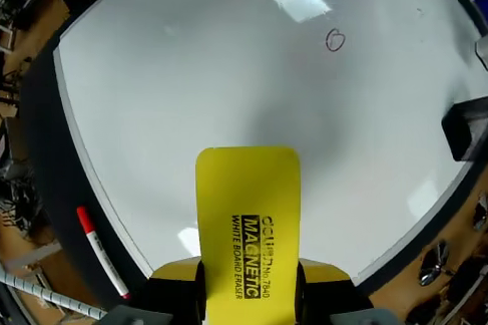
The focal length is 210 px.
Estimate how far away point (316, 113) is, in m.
0.212
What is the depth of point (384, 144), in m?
0.213
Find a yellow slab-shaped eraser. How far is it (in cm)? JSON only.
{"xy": [249, 187], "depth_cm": 8.9}
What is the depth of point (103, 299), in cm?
23.2
